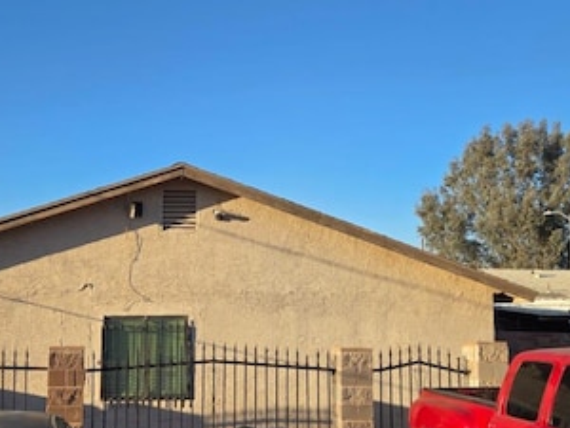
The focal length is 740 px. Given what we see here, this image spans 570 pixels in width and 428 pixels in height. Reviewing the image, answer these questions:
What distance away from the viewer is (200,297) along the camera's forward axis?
1161 centimetres

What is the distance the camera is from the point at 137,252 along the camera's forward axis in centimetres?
1150

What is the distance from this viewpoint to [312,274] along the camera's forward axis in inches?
474

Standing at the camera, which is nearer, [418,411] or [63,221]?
[418,411]

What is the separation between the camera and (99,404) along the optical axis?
36.0 ft

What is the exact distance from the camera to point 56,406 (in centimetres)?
812

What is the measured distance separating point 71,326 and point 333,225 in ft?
14.5

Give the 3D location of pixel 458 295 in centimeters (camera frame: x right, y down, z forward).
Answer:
(281, 135, 1243)

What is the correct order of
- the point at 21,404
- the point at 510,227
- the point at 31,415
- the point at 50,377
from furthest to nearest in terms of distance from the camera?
the point at 510,227
the point at 21,404
the point at 50,377
the point at 31,415

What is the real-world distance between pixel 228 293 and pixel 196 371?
1322mm

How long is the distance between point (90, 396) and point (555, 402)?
7.25 metres

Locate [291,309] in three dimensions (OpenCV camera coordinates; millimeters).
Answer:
(88, 1531, 11881)

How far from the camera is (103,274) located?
1132 centimetres

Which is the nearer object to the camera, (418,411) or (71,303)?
(418,411)

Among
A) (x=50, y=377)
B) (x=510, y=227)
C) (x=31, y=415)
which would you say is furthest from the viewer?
(x=510, y=227)

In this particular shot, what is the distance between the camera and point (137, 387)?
11.1 meters

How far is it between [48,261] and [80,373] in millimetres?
3396

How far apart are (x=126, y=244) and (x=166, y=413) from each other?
269 centimetres

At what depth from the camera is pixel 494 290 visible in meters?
12.5

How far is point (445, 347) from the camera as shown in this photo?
12266 mm

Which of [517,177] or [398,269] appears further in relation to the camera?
[517,177]

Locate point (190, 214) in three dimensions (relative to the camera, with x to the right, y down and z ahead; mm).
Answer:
(-1522, 10, 11815)

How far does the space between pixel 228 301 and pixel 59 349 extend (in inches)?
150
